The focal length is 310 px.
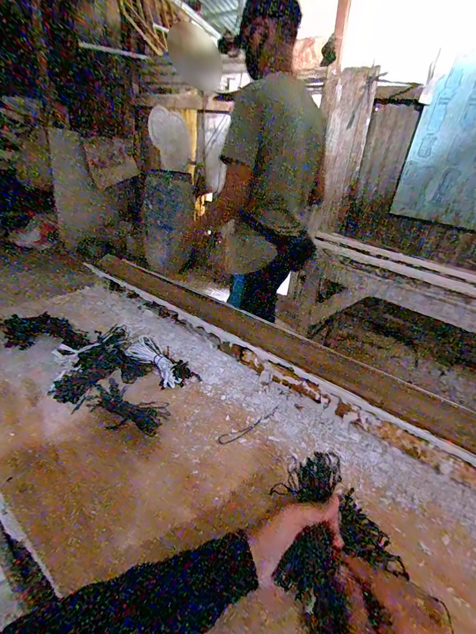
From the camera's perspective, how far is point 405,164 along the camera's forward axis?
2008 mm

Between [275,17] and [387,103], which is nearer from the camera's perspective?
[275,17]

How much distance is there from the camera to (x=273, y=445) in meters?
0.526

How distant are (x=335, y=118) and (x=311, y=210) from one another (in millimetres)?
1176

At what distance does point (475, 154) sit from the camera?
178.6 cm

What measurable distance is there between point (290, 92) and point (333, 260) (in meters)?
0.677

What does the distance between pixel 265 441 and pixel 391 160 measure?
7.180ft

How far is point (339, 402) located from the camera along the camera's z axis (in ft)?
1.918

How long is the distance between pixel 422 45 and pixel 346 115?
48.7 centimetres

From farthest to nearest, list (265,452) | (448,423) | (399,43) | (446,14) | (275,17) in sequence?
(399,43), (446,14), (275,17), (448,423), (265,452)

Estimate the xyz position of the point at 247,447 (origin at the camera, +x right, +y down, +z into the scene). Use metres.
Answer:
(0.016, 0.214, 0.515)

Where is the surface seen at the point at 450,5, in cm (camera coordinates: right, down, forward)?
(110.3, -161.8, 163.6)

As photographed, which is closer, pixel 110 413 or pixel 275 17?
pixel 110 413

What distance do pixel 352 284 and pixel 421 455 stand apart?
3.369 ft

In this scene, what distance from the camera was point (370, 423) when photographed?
551 mm

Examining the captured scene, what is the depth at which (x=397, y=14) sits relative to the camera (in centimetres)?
179.1

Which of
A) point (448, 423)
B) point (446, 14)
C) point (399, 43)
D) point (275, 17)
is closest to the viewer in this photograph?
point (448, 423)

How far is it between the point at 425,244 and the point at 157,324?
1.983 meters

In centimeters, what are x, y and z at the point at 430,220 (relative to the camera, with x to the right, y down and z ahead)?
(124.1, -62.0, 202.5)

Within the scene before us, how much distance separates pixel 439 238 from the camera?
6.637 ft

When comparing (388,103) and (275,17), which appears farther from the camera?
(388,103)

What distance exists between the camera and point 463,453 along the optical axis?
1.598ft

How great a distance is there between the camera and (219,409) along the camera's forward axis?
0.579m
